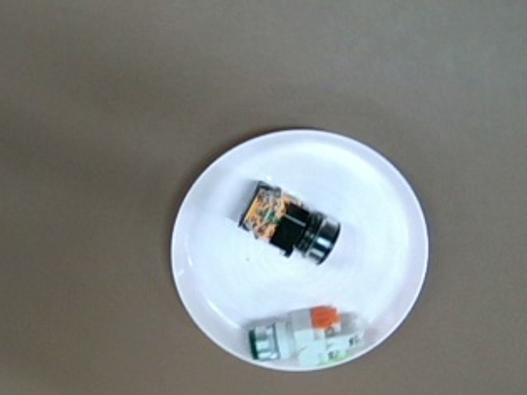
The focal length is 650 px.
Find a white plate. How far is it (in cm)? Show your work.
Location: (236, 282)
Opposite edges: (175, 275), (423, 221)
Apparent size = sqrt((423 - 175)**2 + (275 - 221)**2) = 254 px
Actual size ~ 18.4 cm
Distance from the camera = focal length * actual size / apparent size = 650 * 18.4 / 254 = 47.1 cm
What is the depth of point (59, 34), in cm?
46.1
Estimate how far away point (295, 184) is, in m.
0.47
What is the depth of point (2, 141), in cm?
48.9
